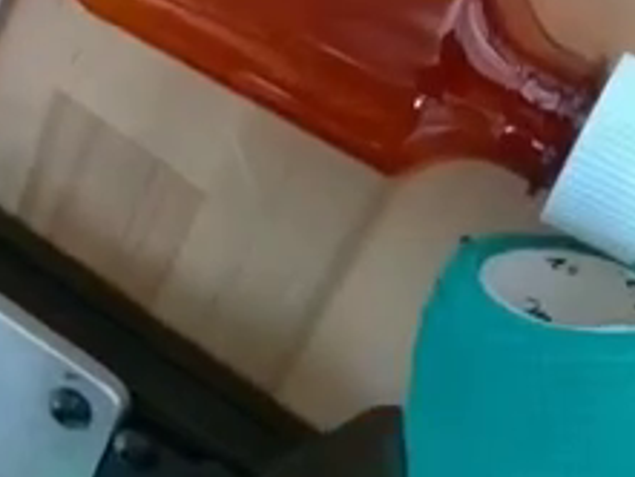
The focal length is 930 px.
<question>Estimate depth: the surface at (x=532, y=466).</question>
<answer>13.6 centimetres</answer>
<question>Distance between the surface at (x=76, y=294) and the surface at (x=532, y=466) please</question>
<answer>11.7 centimetres</answer>
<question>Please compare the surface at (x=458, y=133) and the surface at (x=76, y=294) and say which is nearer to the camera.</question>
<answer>the surface at (x=458, y=133)</answer>
